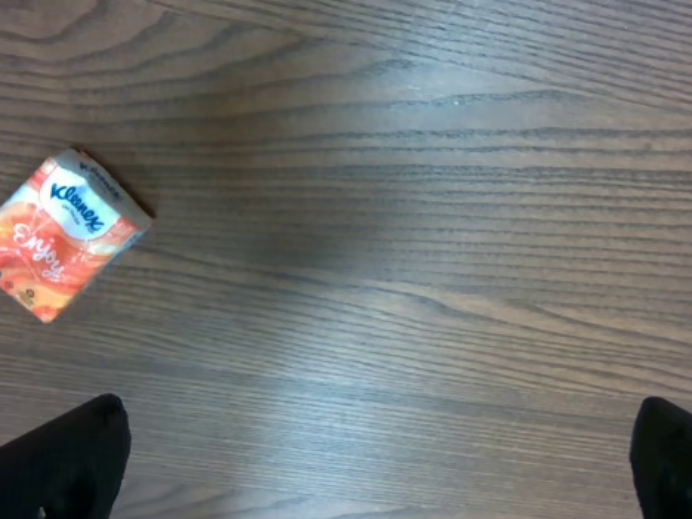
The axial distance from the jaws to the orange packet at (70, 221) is 5.6 in.
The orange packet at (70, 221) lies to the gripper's left.
